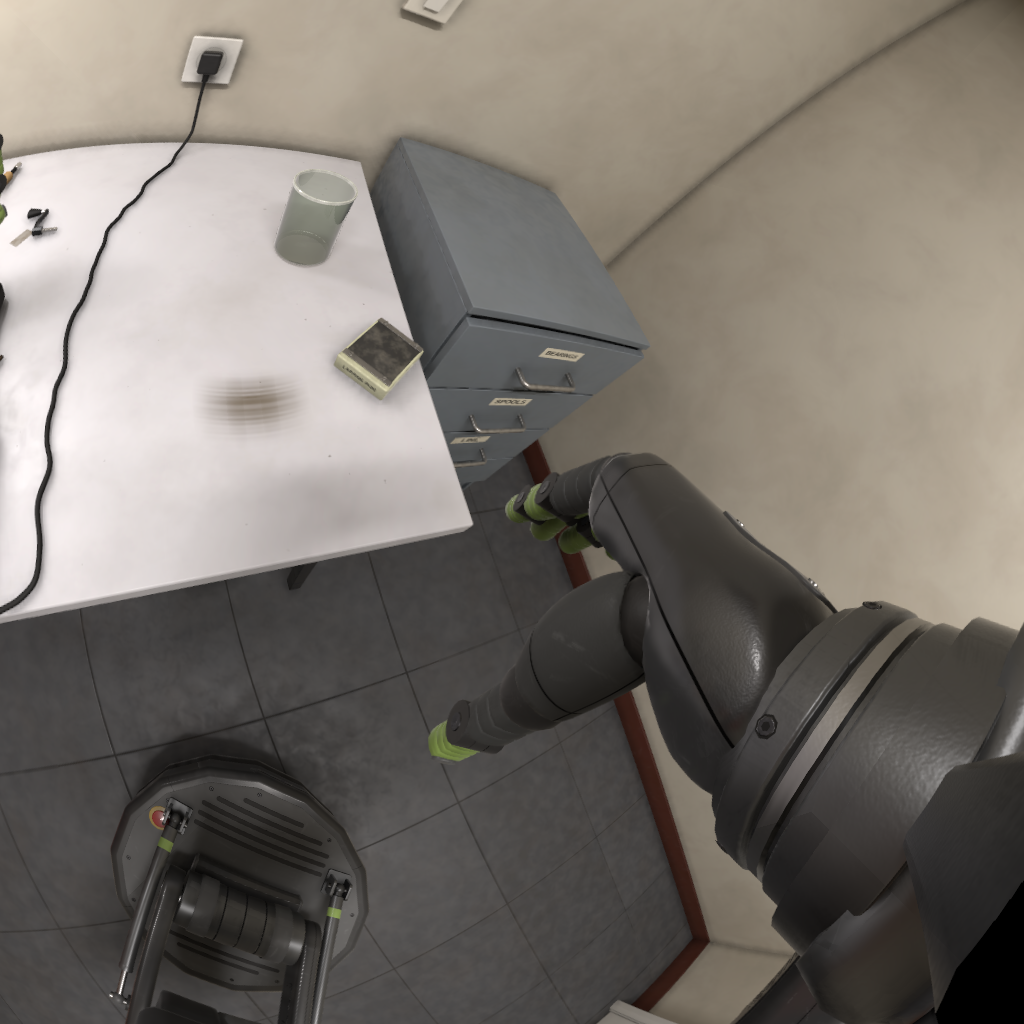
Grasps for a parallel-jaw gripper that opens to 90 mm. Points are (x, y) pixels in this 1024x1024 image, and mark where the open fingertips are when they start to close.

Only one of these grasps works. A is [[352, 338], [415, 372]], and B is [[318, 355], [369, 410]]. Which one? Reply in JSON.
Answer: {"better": "A", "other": "slips"}

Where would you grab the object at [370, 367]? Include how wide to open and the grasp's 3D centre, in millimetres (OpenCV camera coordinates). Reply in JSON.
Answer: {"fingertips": [[349, 339], [407, 383]], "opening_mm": 90, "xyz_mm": [-159, -179, 490]}

